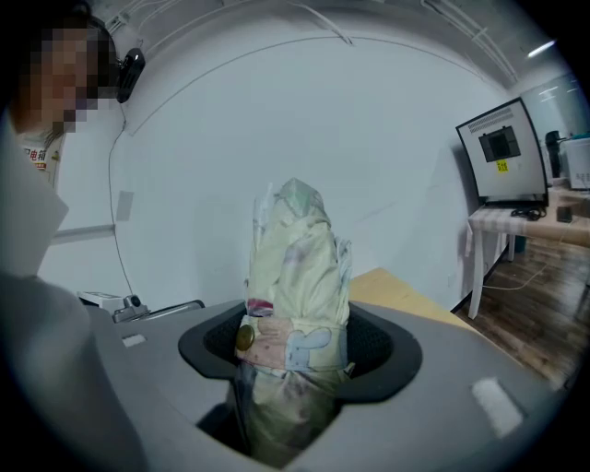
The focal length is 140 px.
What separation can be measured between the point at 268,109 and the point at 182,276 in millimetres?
972

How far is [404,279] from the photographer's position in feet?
1.92

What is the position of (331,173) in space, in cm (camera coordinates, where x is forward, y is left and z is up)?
(54.7, -14.3, 24.5)

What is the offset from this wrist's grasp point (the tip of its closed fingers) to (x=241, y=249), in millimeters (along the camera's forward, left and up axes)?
(494, 243, -24)

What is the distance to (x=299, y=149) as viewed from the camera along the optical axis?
540 mm

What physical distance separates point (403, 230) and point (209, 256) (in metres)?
0.93

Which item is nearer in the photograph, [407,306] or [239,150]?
[407,306]

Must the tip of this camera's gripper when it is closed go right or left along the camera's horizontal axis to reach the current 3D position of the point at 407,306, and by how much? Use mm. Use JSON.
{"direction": "right", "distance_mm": 325}

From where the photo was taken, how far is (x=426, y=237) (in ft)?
1.82

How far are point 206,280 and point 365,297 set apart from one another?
729 millimetres

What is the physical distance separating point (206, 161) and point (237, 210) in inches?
11.79

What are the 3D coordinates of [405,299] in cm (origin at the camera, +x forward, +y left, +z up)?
(34.0, -33.1, -20.6)

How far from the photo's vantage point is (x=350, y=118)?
0.51 m

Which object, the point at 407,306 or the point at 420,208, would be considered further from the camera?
the point at 420,208

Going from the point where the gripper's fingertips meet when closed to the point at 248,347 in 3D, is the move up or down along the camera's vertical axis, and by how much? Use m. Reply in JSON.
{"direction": "down", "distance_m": 0.019}

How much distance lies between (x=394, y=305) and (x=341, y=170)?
535 mm

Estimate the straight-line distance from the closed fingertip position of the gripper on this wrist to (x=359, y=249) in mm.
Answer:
552

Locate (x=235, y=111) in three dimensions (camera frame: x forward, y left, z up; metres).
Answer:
(0.519, 0.302, 0.595)

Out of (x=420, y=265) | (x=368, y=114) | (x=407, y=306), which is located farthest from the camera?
(x=420, y=265)

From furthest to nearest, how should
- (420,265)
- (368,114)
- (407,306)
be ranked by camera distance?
(420,265) → (368,114) → (407,306)

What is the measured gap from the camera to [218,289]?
2.037 feet

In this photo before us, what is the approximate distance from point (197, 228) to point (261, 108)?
2.145 feet

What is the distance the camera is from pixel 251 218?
0.58 m

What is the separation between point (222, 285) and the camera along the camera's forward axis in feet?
2.03

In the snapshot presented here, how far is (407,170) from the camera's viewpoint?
1.713 ft

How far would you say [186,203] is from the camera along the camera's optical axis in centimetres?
58.2
